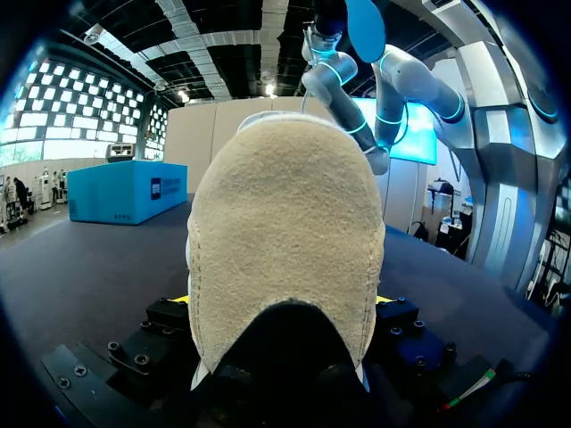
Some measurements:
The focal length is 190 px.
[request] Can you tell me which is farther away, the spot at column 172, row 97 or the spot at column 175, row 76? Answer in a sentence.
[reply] That's the spot at column 172, row 97.
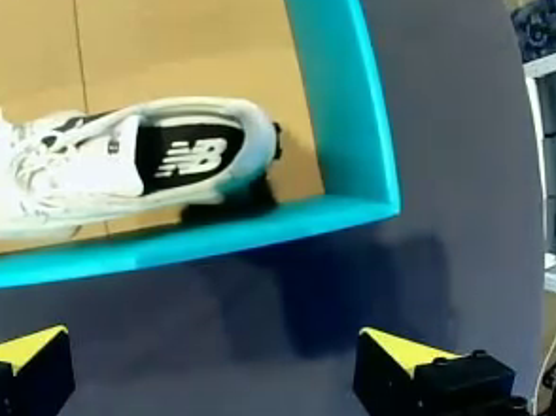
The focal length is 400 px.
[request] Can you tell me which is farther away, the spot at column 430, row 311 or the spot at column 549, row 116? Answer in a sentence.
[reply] That's the spot at column 549, row 116.
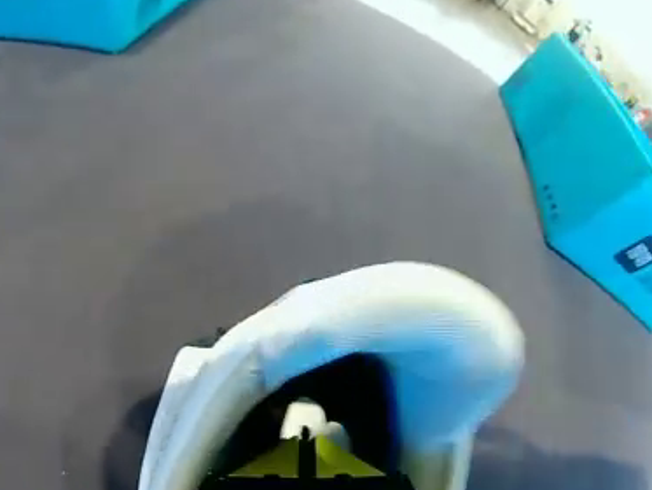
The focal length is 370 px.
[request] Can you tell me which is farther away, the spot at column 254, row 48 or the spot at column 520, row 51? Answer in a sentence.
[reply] That's the spot at column 520, row 51.
